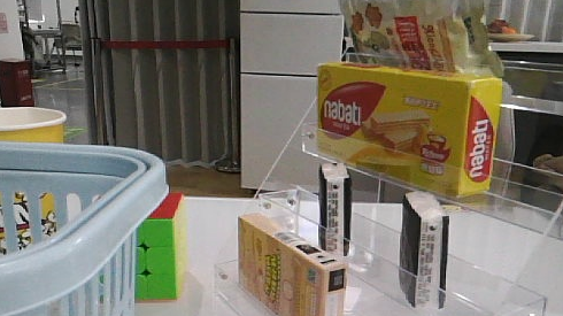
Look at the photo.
Q: What would you say the width of the yellow box located at (422, 128) is? No need to be exact.
A: Approximately 9 cm.
Q: How far into the scene is the yellow box located at (422, 128), counting from the camera? No need to be exact.
A: Its depth is about 47 cm.
